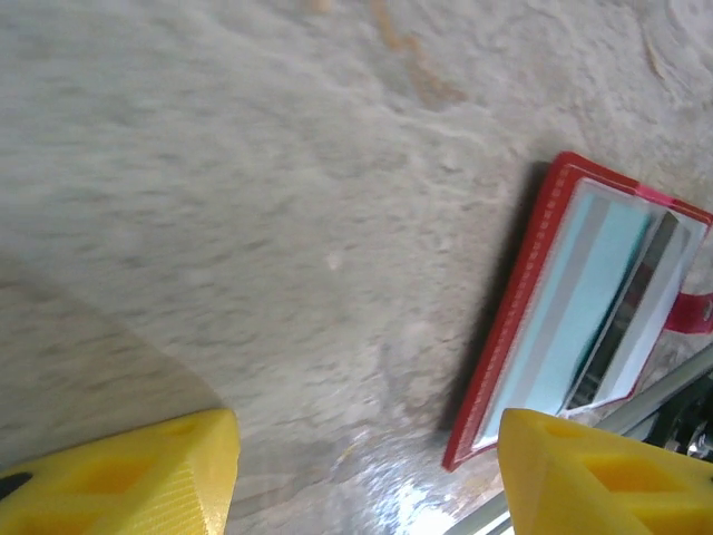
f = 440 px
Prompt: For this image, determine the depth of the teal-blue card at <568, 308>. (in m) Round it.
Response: 0.15

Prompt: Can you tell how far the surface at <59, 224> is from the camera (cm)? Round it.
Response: 6

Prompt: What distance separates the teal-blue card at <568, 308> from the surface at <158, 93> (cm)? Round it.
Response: 14

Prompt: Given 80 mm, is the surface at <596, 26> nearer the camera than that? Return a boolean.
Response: false

